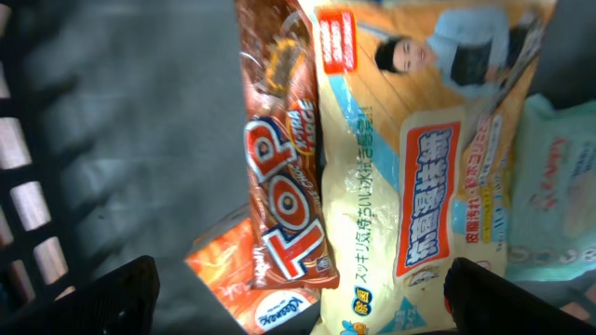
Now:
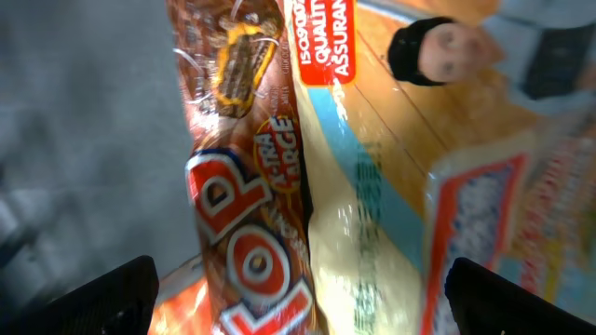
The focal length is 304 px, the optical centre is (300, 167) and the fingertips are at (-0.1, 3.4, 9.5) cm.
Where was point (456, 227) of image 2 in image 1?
[420, 165]
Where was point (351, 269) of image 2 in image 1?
[354, 198]
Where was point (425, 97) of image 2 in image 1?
[397, 81]
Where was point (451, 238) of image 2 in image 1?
[417, 173]
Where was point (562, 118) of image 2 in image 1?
[481, 101]
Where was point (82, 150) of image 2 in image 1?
[156, 128]
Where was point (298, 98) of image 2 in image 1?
[320, 83]
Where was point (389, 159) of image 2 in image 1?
[377, 118]
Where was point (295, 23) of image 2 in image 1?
[321, 37]
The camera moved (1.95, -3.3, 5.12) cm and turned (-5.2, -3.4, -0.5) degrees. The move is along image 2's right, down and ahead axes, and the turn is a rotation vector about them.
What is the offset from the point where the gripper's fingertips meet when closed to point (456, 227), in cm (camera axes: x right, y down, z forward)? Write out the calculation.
In image 1: (420, 165)
Lens distortion: small
Without the rotation = (420, 165) rotated by (5.2, 3.4, 0.5) degrees = (442, 138)
Parallax in y = 138 - 227 = -89 px
Pixels from centre = 138 - 167 = -29 px
Depth = (focal length * move down - pixels from centre * move ahead) / parallax = (304 * (-3.3) - (-29) * 5.12) / (-89) = (-1003.2 - (-148.48)) / (-89) = -854.72 / (-89) = 9.6 cm
Right of the camera = (x - centre x) * depth / focal length = (456 - 300) * 9.6 / 304 = 4.9 cm
Down from the camera = (y - centre y) * depth / focal length = (227 - 167) * 9.6 / 304 = 1.9 cm
From the fingertips = (right, down, depth) - fingertips = (4.9, 1.9, 9.6) - (-0.1, 3.4, 9.5) = (5.0, -1.5, 0.1) cm
Between the fingers? no
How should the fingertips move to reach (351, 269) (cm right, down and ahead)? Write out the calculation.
In image 1: (354, 198)
Lens distortion: small
Without the rotation = (354, 198) rotated by (5.2, 3.4, 0.5) degrees = (372, 171)
Parallax in y = 171 - 269 = -98 px
Pixels from centre = 171 - 167 = 4 px
Depth = (focal length * move down - pixels from centre * move ahead) / parallax = (304 * (-3.3) - 4 * 5.12) / (-98) = (-1003.2 - 20.48) / (-98) = -1023.68 / (-98) = 10.4 cm
Right of the camera = (x - centre x) * depth / focal length = (351 - 300) * 10.4 / 304 = 1.7 cm
Down from the camera = (y - centre y) * depth / focal length = (269 - 167) * 10.4 / 304 = 3.5 cm
From the fingertips = (right, down, depth) - fingertips = (1.7, 3.5, 10.4) - (-0.1, 3.4, 9.5) = (1.8, 0.1, 0.9) cm
Between the fingers? maybe
